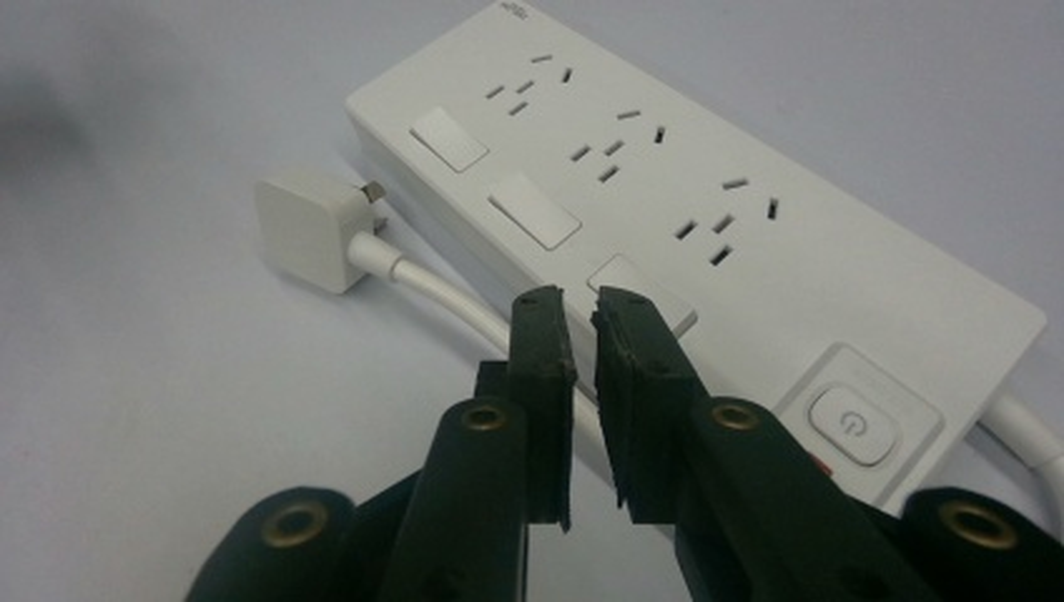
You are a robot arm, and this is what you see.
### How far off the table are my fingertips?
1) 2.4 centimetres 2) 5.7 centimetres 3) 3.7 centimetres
2

